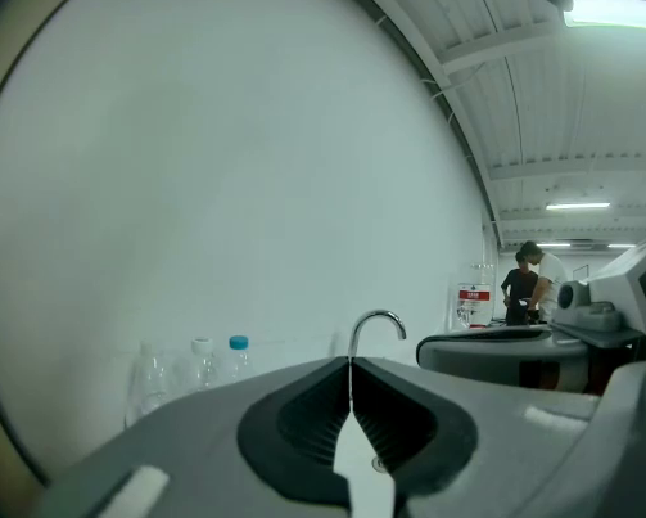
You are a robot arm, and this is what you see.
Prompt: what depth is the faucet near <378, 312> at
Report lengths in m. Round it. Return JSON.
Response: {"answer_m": 0.50}

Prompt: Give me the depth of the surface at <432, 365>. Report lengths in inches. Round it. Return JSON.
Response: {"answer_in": 4}

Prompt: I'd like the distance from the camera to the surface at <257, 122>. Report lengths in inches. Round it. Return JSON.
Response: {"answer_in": 16}

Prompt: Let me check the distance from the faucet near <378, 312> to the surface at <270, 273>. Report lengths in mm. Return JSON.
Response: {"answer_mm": 297}

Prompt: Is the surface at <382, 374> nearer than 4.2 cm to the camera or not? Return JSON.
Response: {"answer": false}

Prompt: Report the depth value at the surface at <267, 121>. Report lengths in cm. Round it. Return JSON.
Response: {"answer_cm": 42}

